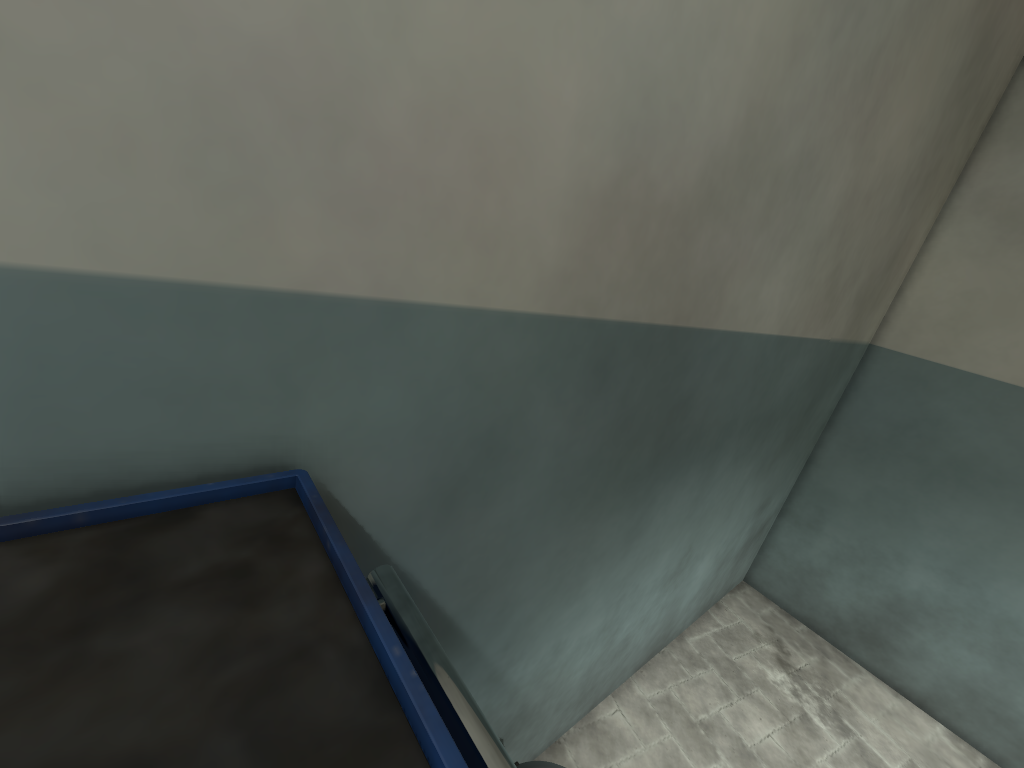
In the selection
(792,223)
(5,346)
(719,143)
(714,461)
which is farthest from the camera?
(714,461)

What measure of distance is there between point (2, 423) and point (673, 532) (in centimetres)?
107.0

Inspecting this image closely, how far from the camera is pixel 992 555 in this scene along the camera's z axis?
1.331 metres

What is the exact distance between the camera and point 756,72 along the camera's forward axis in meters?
0.505

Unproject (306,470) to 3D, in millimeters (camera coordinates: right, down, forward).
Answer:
(-167, 70, 350)

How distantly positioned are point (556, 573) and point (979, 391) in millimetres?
1541

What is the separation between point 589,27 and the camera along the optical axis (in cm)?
34.7

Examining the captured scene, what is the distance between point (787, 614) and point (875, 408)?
0.900m

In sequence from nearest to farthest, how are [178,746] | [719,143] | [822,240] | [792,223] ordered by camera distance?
[178,746] → [719,143] → [792,223] → [822,240]

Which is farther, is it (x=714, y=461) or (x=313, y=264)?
(x=714, y=461)

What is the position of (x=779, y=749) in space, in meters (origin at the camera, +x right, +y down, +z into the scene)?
(0.761, 1.039, 1.222)

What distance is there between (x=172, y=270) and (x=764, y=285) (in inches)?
32.82

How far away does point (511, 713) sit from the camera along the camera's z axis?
839 mm

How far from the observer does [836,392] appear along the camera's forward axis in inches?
59.77

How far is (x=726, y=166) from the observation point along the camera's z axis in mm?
544

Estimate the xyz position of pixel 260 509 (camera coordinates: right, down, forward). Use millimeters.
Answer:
(-172, 86, 293)

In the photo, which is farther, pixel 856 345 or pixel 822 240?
pixel 856 345

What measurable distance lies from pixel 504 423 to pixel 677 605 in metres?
1.184

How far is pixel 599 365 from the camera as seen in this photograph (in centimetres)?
54.8

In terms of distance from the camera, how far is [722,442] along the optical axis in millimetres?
969

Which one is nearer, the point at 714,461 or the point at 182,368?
the point at 182,368

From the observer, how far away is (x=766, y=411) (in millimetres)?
1083

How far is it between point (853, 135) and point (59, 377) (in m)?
1.067
